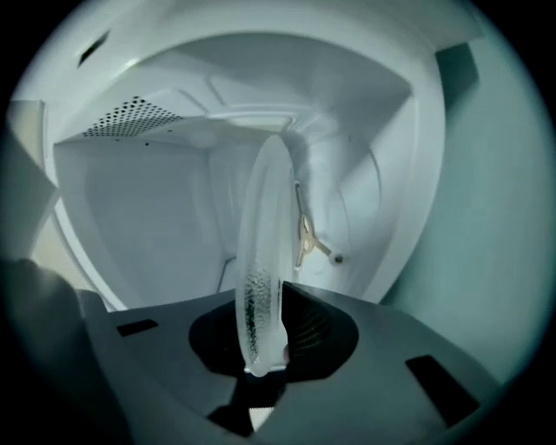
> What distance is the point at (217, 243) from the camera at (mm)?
It's about 320 mm away.
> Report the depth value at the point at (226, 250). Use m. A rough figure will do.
About 0.35 m from the camera.
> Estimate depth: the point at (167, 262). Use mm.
The depth is 154 mm.
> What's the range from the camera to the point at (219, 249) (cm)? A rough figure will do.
Close to 33 cm.
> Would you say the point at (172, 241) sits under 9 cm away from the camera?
No.
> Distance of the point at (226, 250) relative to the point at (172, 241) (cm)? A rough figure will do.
Estimated: 20 cm.
